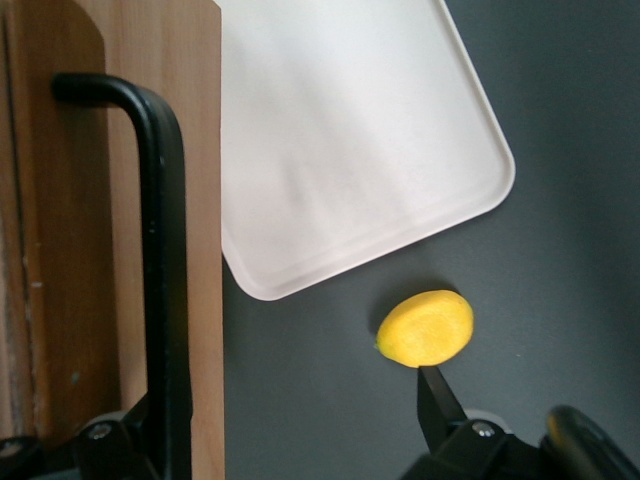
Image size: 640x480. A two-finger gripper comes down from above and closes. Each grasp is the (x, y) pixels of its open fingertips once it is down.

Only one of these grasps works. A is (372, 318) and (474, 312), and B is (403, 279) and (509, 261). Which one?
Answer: A

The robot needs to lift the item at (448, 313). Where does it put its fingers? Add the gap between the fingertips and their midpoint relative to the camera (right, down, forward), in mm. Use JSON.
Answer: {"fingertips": [[414, 280], [427, 360]], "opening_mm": 76, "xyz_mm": [87, 73, 347]}

